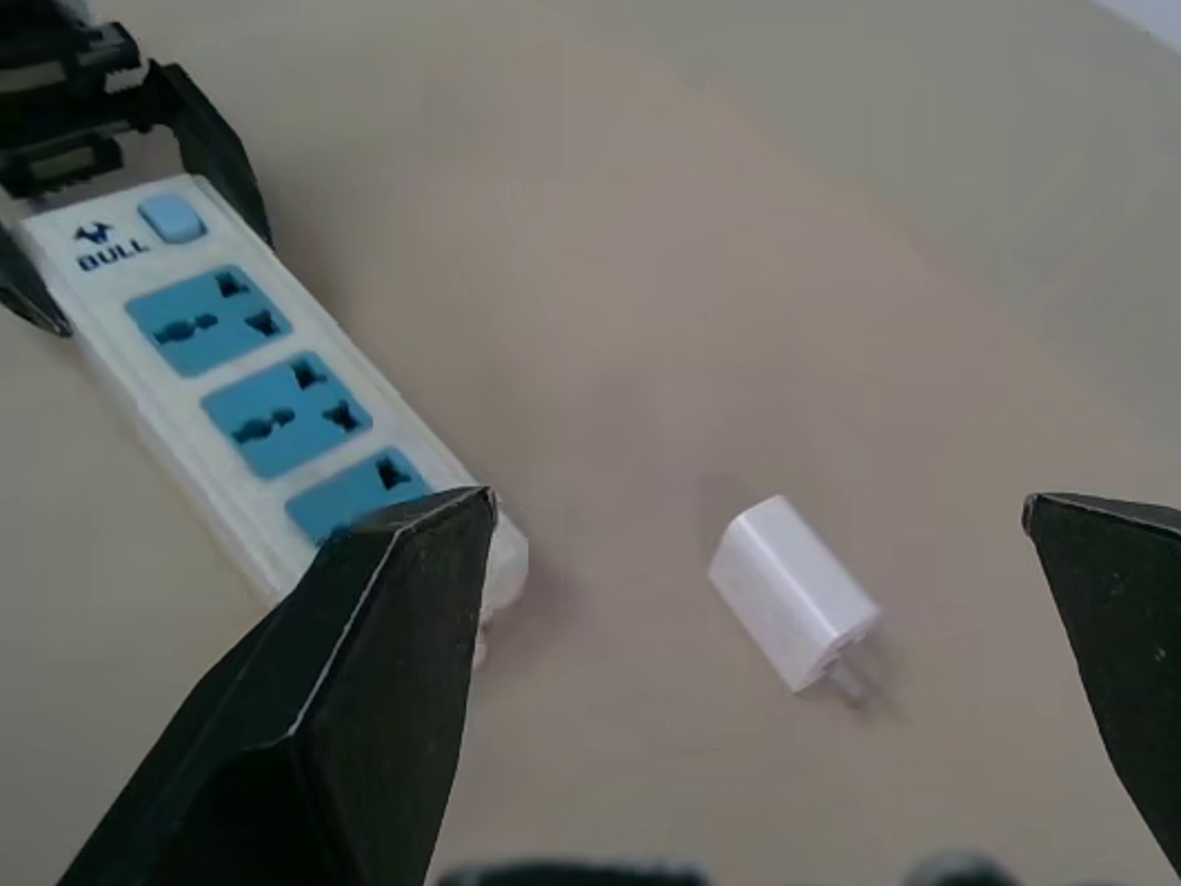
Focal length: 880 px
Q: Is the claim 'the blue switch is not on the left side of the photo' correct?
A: No
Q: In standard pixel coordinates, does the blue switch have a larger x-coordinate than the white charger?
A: No
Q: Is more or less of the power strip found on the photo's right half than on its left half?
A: Less
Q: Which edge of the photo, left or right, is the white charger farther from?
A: Left
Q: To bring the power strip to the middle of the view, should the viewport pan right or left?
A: Left
